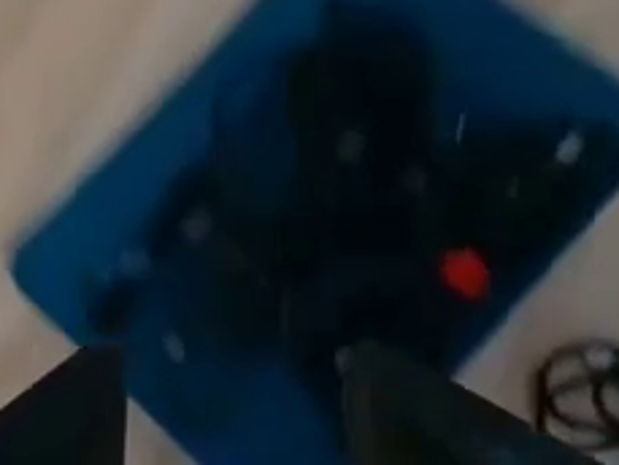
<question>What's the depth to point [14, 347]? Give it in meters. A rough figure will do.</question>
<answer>About 0.45 m.</answer>
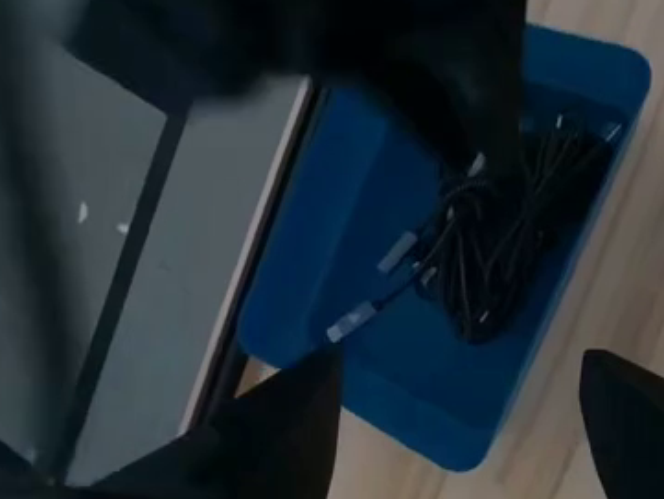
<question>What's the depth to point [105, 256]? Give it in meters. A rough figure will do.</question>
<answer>About 1.85 m.</answer>
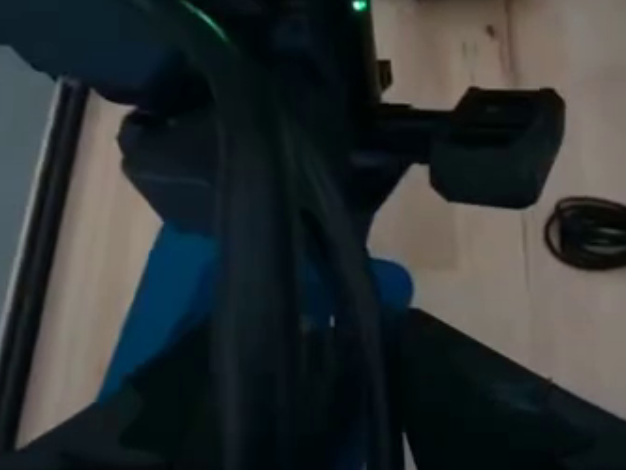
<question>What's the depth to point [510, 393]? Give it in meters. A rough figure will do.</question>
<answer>About 0.07 m.</answer>
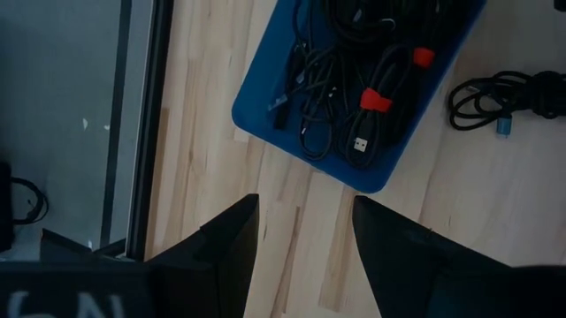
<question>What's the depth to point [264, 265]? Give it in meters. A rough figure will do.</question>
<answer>About 0.41 m.</answer>
